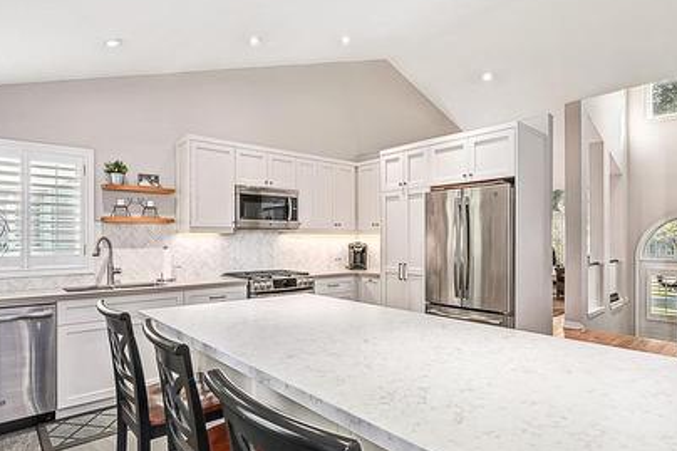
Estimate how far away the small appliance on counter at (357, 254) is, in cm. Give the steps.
Edges: (357, 241), (357, 270)
True size ~ 38.0 cm
Size in the image = 270 - 241 = 29 px
Focal length ~ 450 px
Distance from the camera = focal length * true size / size in the image = 450 * 38.0 / 29 = 589.7 cm
